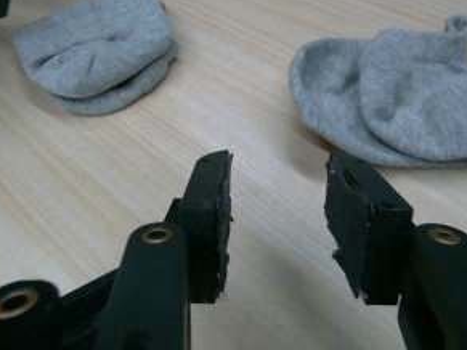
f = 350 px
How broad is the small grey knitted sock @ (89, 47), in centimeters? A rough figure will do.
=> 7 cm.
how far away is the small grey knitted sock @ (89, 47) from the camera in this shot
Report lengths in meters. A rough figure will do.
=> 0.17 m.
